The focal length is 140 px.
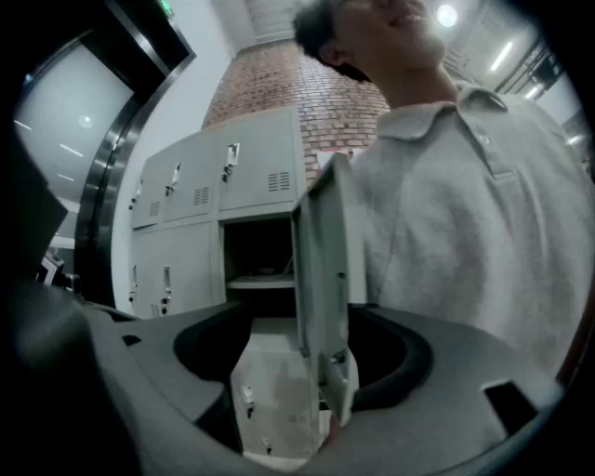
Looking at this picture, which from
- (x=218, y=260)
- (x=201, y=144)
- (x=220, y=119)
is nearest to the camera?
(x=218, y=260)

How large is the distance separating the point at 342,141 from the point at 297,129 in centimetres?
60.4

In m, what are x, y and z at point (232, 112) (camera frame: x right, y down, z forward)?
(-0.633, -1.200, 1.018)

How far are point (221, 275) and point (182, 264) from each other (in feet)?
0.55

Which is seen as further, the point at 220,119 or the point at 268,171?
the point at 220,119

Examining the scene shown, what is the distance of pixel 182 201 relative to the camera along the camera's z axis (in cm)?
44.1

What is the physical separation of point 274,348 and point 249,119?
0.83 m

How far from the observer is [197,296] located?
0.38 m

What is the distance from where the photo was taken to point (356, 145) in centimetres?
84.0

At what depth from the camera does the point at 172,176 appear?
463 millimetres

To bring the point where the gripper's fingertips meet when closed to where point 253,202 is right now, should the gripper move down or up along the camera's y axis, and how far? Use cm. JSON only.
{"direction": "up", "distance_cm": 15.3}

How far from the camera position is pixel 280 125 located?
1.444 feet

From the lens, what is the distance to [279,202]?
387 mm

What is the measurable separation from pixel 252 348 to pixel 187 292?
0.936ft

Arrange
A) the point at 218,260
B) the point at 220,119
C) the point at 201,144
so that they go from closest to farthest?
the point at 218,260, the point at 201,144, the point at 220,119

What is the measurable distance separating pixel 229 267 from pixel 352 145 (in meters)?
1.04

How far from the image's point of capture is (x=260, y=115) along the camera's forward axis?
1.508ft

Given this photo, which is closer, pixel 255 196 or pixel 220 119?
pixel 255 196

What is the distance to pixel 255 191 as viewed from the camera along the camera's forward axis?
1.316 ft

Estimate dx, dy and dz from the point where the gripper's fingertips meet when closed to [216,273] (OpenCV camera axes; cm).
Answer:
(-24.3, 6.1, 27.7)

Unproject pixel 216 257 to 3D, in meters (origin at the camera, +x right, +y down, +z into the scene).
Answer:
(-0.250, 0.066, 0.389)

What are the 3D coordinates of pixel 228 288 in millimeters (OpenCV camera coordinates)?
(-227, 169, 411)

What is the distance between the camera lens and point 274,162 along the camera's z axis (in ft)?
1.35

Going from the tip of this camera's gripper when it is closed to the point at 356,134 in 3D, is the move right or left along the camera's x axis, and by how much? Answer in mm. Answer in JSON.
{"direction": "right", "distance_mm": 427}

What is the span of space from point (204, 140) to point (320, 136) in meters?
0.78

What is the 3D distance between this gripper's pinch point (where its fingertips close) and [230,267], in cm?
43.0
